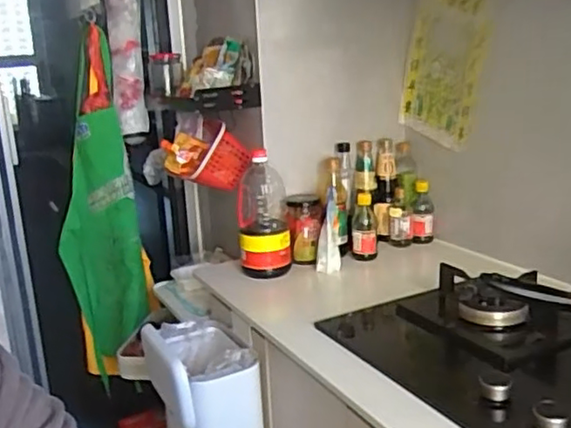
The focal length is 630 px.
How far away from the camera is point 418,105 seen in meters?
1.603

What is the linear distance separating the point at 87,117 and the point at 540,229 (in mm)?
1161

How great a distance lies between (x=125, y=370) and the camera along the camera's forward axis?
1.647 m

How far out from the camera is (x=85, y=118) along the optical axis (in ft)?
5.494

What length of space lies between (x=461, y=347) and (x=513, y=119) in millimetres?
581

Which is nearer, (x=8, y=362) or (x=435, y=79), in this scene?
(x=8, y=362)

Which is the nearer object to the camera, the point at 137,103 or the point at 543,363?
the point at 543,363

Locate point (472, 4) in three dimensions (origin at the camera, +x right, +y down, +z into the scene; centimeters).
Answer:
(41.6, -46.4, 141.9)

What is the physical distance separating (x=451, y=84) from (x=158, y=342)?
886 mm

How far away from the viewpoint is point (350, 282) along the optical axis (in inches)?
57.96

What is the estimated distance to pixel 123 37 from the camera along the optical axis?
1.695 m

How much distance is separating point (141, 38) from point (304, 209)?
691mm

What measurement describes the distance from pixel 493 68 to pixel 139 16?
0.918m

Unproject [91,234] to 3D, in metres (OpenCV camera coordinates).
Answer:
(-0.545, 0.059, 1.760)

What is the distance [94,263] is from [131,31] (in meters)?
0.654

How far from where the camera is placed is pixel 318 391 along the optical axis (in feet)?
3.712

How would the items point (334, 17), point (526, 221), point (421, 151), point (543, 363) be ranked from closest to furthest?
point (543, 363), point (526, 221), point (421, 151), point (334, 17)

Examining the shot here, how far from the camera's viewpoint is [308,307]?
1.460m

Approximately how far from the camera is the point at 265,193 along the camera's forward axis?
142.2 cm

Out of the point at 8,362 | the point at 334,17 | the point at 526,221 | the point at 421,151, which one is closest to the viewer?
the point at 8,362

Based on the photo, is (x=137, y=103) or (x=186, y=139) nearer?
(x=186, y=139)

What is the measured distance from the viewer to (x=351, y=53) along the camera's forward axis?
5.837ft

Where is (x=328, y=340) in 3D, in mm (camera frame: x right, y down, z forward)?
(76, 226, 1136)
